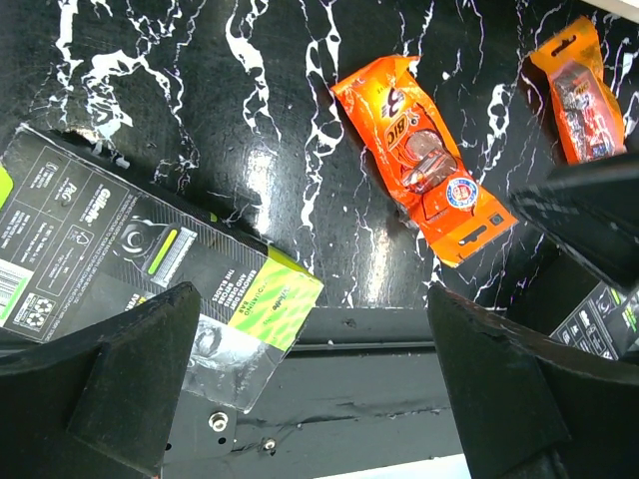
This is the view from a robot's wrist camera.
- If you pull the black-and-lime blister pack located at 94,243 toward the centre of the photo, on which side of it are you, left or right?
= right
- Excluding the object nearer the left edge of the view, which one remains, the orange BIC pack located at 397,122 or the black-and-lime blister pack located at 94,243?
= the orange BIC pack
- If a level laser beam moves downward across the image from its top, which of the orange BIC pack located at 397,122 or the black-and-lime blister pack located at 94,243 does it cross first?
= the orange BIC pack
